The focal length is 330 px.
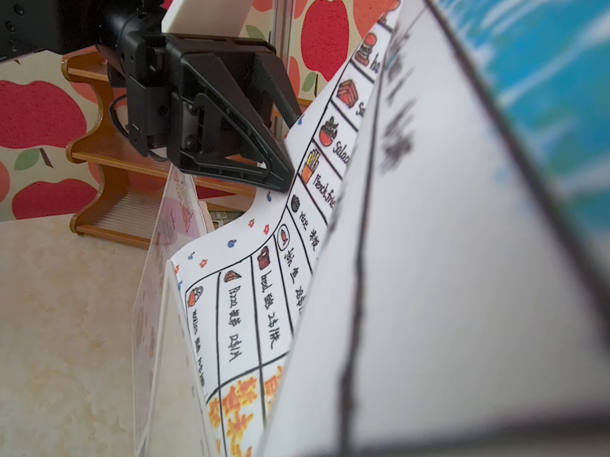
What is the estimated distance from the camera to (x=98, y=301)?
577 mm

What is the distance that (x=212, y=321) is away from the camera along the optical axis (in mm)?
183

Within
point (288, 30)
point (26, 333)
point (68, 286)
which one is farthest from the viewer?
point (288, 30)

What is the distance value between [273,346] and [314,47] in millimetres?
700

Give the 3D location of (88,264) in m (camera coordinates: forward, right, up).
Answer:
(0.639, -0.428, -0.067)

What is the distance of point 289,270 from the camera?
0.582 ft

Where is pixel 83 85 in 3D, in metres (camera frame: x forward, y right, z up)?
(0.699, -0.470, 0.280)

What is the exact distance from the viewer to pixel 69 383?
1.502 feet

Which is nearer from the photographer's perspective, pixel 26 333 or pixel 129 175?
pixel 26 333

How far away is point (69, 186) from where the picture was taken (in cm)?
78.7

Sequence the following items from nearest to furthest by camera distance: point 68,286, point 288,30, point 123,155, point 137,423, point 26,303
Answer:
1. point 137,423
2. point 26,303
3. point 68,286
4. point 123,155
5. point 288,30

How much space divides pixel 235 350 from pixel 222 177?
0.096 meters

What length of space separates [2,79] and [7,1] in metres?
0.622

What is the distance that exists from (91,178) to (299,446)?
0.895 metres

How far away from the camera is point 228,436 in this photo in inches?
6.23

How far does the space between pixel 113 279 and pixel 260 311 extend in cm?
56.6

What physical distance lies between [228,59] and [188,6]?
3.9 centimetres

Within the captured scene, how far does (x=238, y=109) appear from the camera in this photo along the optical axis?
0.180m

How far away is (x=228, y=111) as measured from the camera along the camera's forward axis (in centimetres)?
18.6

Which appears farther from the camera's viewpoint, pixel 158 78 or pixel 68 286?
pixel 68 286

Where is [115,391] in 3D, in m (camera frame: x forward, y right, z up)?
(0.457, -0.272, -0.220)

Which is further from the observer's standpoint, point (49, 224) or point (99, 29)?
point (49, 224)

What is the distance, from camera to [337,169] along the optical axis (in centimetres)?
16.1
